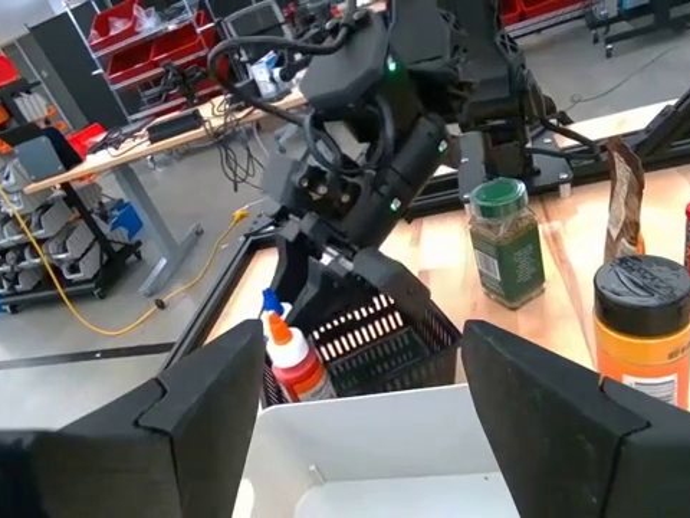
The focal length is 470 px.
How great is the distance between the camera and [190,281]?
2574 millimetres

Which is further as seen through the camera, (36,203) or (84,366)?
(36,203)

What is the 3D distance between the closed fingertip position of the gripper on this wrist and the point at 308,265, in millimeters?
227

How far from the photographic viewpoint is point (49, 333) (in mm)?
2553

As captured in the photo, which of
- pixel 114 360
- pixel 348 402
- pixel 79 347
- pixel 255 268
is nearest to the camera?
pixel 348 402

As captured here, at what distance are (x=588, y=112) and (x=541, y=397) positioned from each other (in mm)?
3101

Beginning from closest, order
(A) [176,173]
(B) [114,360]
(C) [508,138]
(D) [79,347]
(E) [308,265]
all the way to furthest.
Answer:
1. (E) [308,265]
2. (C) [508,138]
3. (B) [114,360]
4. (D) [79,347]
5. (A) [176,173]

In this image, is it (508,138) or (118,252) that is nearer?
(508,138)

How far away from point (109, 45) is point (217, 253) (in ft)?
9.035

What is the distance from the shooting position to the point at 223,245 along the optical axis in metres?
2.809

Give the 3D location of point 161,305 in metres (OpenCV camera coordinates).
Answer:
(-0.974, 0.248, 2.417)

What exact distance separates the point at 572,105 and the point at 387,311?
300.0cm

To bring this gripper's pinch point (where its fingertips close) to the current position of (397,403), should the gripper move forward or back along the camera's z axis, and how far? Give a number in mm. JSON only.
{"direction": "forward", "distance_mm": 170}

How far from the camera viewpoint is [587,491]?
0.066m

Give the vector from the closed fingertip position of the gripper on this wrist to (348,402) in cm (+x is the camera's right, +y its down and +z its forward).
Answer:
(-0.3, 6.8, 17.5)

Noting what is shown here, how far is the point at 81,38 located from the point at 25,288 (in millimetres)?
2800

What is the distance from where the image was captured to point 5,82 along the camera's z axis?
2.267 meters

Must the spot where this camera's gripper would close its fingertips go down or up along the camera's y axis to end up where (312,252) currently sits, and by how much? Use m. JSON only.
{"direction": "up", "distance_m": 0.025}

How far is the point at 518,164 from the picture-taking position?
0.545 metres

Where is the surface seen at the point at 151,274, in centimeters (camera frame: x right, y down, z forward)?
(-115.3, 9.0, 271.1)

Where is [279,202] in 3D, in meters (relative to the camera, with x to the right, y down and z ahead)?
(-0.045, -0.038, 0.315)

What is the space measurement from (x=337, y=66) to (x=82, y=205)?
281.8 centimetres

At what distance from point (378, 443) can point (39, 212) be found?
2.783 metres

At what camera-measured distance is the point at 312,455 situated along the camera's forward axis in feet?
1.032

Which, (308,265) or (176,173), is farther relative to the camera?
(176,173)

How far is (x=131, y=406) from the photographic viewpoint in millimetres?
64

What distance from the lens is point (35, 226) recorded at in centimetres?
246.4
